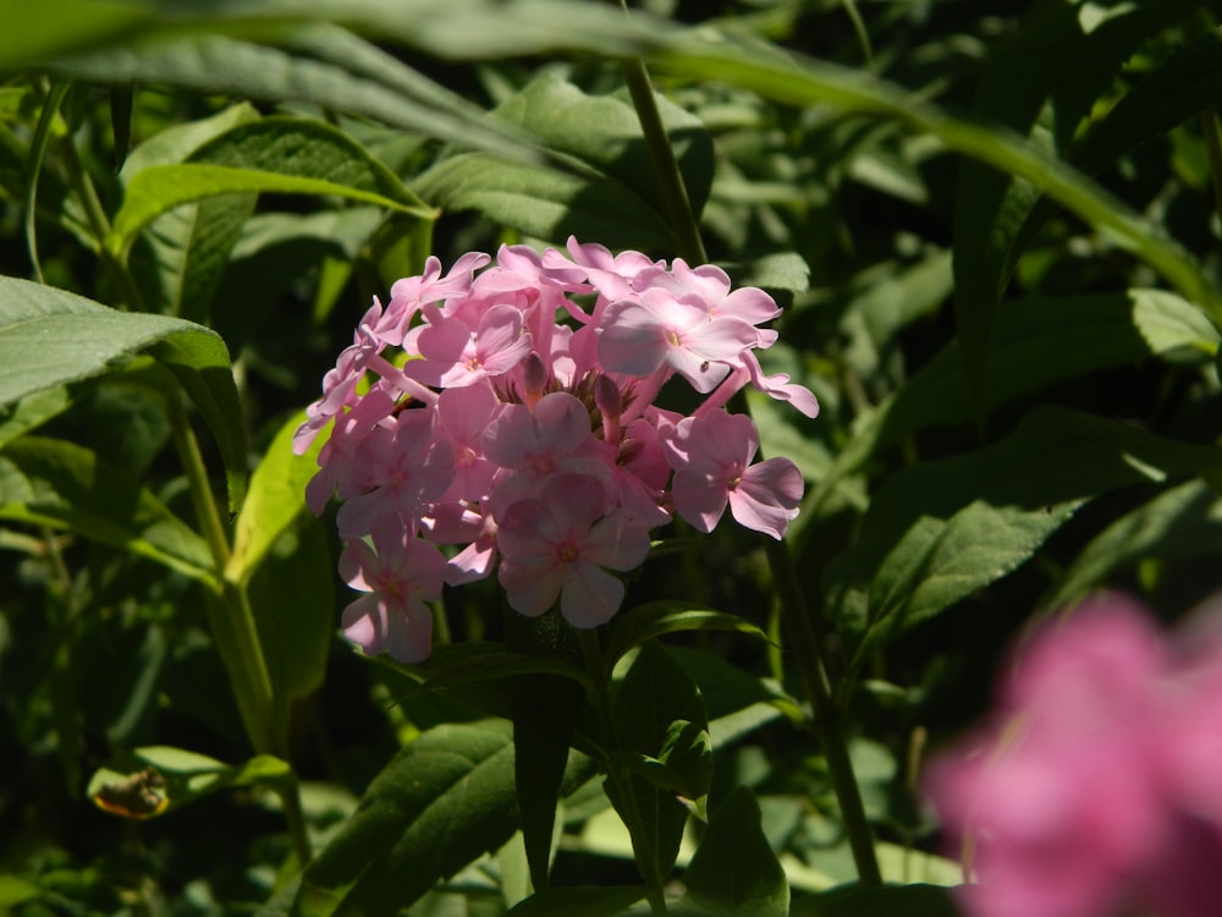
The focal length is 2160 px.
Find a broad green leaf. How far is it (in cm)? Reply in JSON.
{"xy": [221, 182], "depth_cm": 43.3}
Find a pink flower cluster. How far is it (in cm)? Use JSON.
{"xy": [539, 430], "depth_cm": 33.7}
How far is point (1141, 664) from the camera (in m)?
0.209
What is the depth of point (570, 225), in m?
0.428
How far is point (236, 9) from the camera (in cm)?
21.0
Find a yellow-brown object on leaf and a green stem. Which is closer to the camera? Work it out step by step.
Yellow-brown object on leaf: at (133, 795), depth ≈ 44.9 cm
Green stem: at (780, 556), depth ≈ 40.5 cm
Depths: 40.5 < 44.9
Closer: green stem
